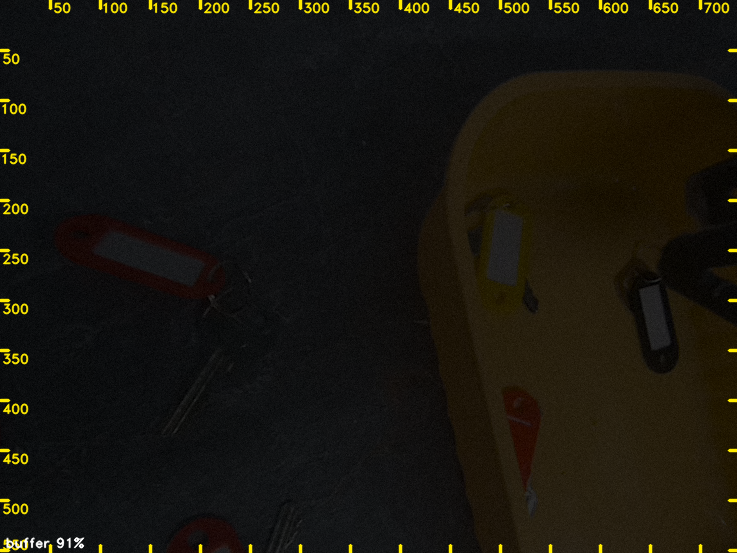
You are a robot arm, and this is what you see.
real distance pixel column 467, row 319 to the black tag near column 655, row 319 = 14.3 cm
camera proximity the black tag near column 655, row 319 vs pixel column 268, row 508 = Pixel column 268, row 508
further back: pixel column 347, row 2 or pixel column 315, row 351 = Pixel column 347, row 2
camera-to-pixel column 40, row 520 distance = 18.2 cm
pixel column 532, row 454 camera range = 21.9 cm
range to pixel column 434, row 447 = 21.6 cm
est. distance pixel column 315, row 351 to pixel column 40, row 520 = 9.5 cm
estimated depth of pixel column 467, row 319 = 16.4 cm
